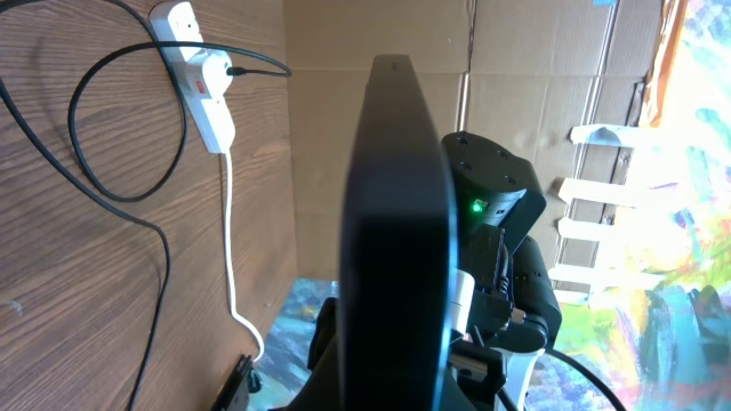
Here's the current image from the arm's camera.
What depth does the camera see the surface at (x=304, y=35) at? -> 87.9 centimetres.
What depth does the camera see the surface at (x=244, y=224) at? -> 70.6 centimetres.
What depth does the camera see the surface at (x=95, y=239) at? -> 35.6 centimetres.
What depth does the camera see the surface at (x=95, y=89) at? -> 34.8 centimetres.
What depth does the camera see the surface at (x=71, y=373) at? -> 33.4 centimetres.
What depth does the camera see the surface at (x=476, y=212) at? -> 20.7 centimetres.
